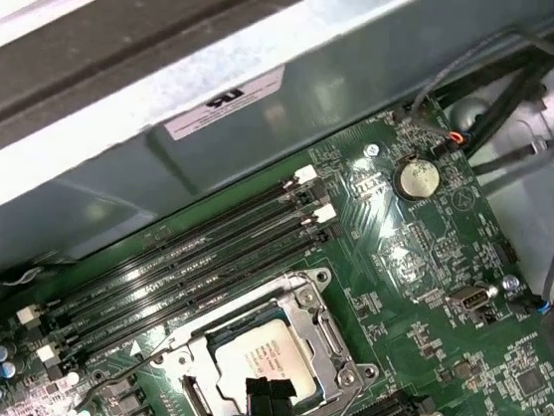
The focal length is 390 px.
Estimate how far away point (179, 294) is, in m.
0.201
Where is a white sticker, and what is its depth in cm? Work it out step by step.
Location: (220, 108)
Opposite edges: (169, 132), (281, 76)
Size in pixels = sqrt((281 - 169)^2 + (132 - 76)^2) = 125 px
Actual size ≈ 3.0 cm
Distance from the camera = focal length * actual size / size in pixels = 390 * 3.0 / 125 = 9.4 cm
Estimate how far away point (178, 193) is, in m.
0.166
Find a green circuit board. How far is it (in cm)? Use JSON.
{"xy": [399, 255], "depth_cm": 20.4}
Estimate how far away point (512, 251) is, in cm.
20.0
